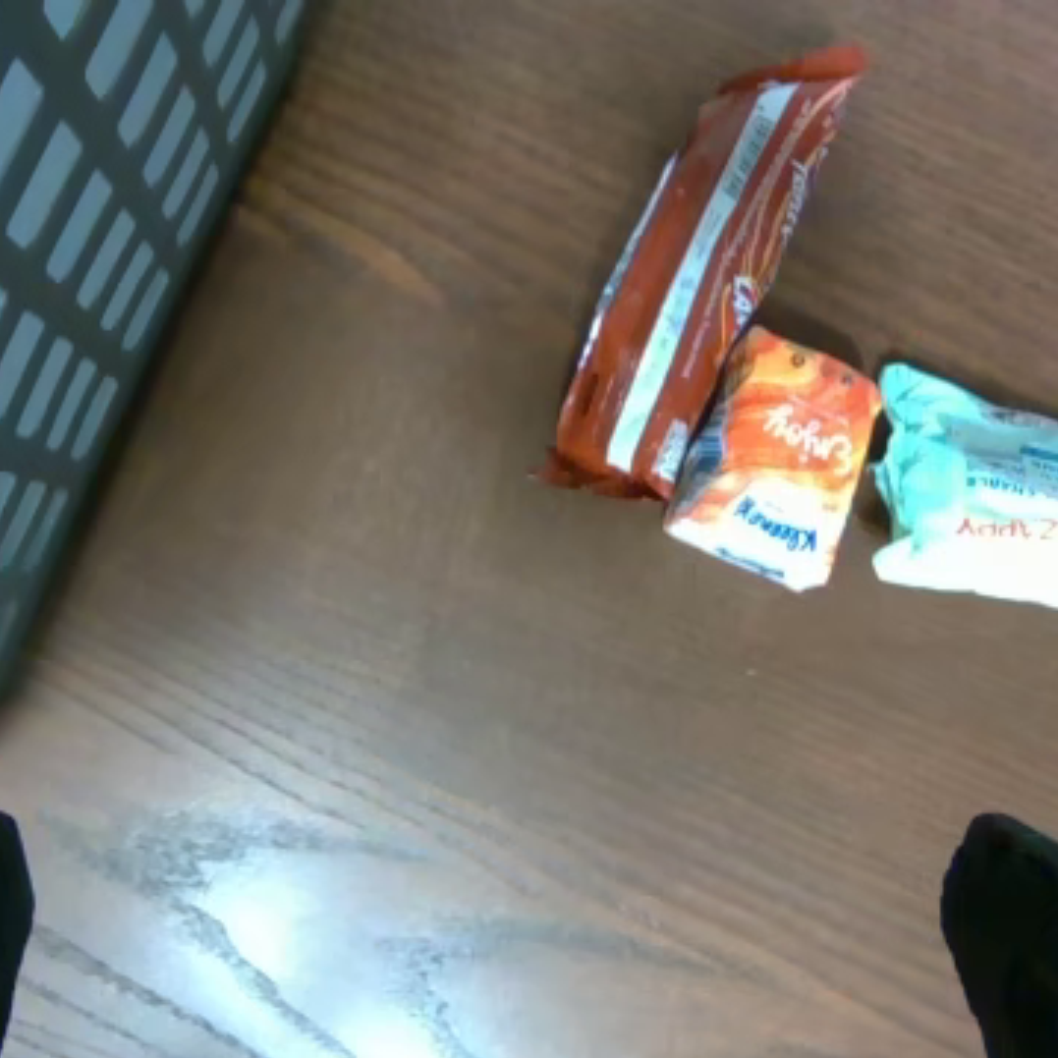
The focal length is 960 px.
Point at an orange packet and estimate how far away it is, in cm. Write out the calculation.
Pixel: (779, 446)
Edges: (738, 564), (819, 355)
Apparent size = sqrt((819 - 738)^2 + (564 - 355)^2) = 224 px
Physical size: about 7.3 cm
Depth = focal length * physical size / apparent size = 960 * 7.3 / 224 = 31.3 cm
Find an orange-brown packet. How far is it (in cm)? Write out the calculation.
Pixel: (694, 275)
Edges: (634, 232), (762, 293)
Apparent size = sqrt((762 - 634)^2 + (293 - 232)^2) = 142 px
Physical size: about 4.7 cm
Depth = focal length * physical size / apparent size = 960 * 4.7 / 142 = 31.8 cm
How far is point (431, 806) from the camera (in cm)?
32.7
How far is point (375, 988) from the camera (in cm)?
32.1
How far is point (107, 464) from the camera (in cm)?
33.6
